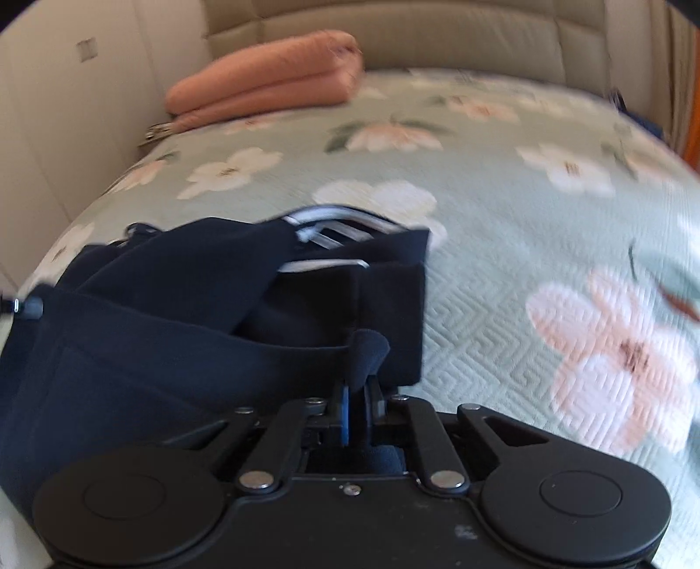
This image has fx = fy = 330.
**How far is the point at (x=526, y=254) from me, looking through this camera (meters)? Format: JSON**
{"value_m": 0.306}

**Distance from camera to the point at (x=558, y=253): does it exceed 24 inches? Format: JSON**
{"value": false}

